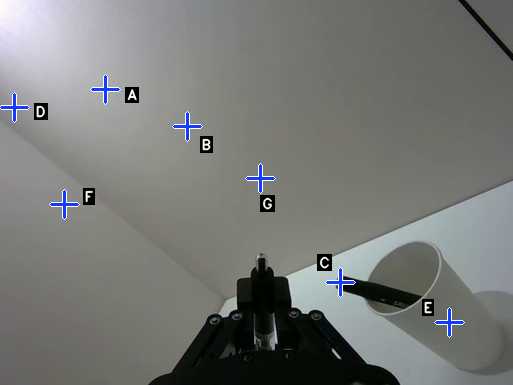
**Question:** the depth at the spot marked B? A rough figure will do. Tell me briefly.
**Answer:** Close to 631 millimeters.

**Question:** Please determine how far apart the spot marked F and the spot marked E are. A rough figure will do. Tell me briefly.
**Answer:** About 958 millimeters apart.

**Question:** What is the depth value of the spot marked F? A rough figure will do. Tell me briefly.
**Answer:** 905 millimeters, roughly.

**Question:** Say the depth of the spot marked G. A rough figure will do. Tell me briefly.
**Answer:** Roughly 641 millimeters.

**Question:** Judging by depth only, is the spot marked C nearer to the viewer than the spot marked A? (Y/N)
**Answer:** Y

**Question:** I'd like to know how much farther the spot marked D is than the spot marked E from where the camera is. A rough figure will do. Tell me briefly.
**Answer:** Around 589 millimeters deeper.

